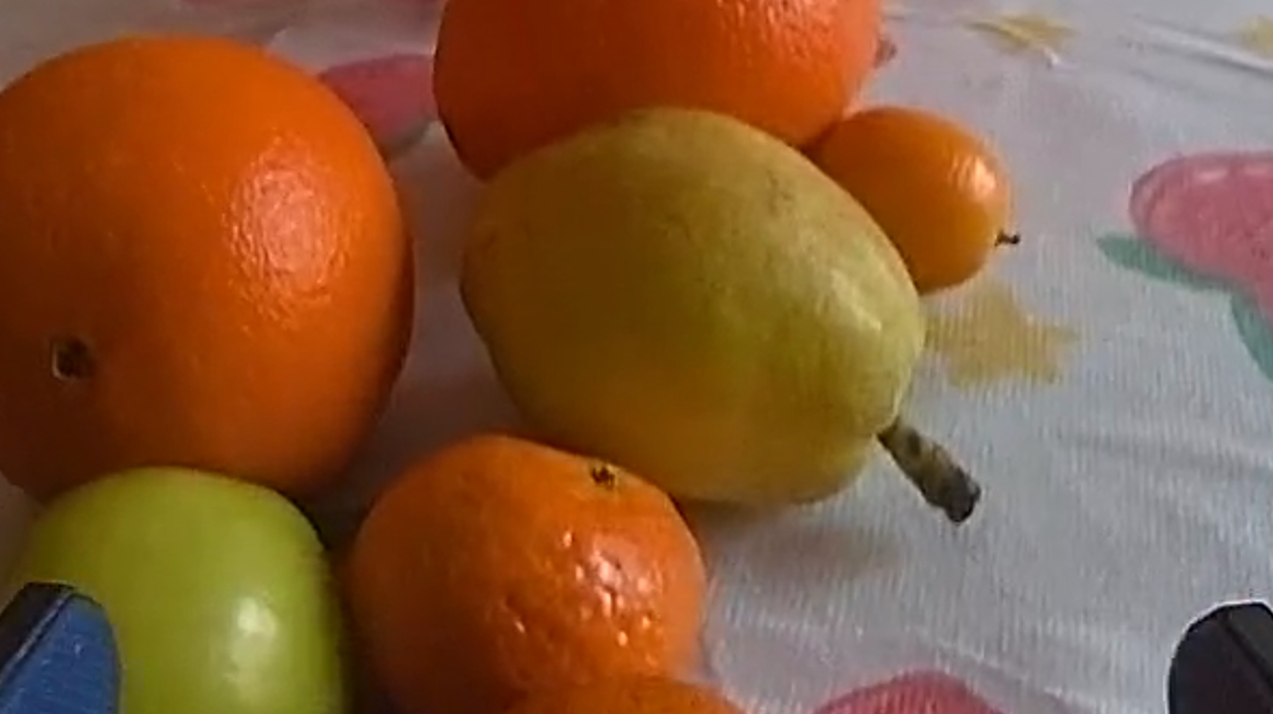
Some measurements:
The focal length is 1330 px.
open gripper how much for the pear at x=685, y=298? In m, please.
0.068 meters

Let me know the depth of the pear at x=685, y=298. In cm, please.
18.1 centimeters

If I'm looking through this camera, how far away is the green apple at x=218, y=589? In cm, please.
14.8 centimeters

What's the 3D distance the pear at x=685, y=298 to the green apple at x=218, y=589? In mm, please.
73 millimeters

